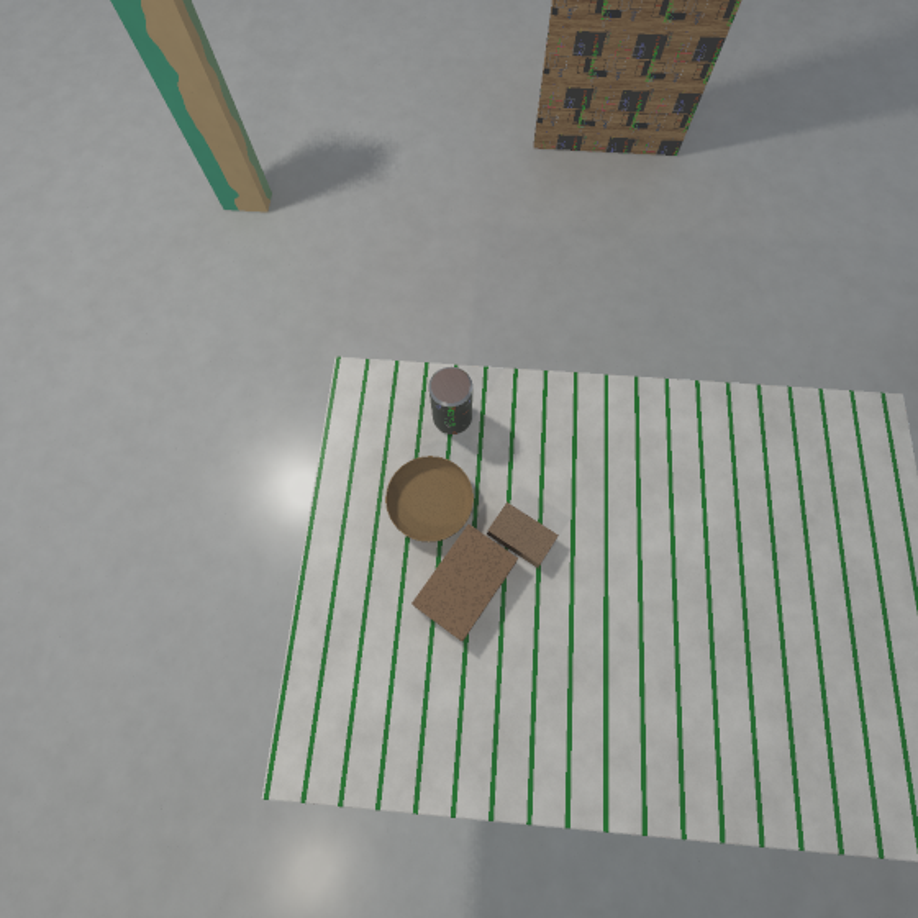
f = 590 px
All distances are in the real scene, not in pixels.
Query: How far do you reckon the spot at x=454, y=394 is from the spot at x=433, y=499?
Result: 17.7 centimetres.
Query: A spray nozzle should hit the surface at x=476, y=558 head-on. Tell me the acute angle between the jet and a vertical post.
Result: 0°.
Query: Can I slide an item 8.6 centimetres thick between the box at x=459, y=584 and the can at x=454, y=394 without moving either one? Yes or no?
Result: Yes.
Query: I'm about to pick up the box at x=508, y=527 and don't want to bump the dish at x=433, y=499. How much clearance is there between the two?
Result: 3.5 centimetres.
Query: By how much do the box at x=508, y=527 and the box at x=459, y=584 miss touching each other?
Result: 0.9 centimetres.
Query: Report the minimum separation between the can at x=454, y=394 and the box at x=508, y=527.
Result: 14.4 centimetres.
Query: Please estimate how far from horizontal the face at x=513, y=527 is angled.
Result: 0°.
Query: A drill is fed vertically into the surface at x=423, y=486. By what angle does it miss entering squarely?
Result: 0°.
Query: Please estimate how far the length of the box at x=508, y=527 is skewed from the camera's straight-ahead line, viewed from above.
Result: 54°.
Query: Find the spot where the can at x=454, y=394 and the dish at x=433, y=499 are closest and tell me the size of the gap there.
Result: 5.1 centimetres.
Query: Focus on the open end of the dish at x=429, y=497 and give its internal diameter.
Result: 13.4 centimetres.
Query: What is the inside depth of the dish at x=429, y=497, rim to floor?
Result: 2.6 centimetres.
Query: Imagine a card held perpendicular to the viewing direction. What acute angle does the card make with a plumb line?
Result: 71°.
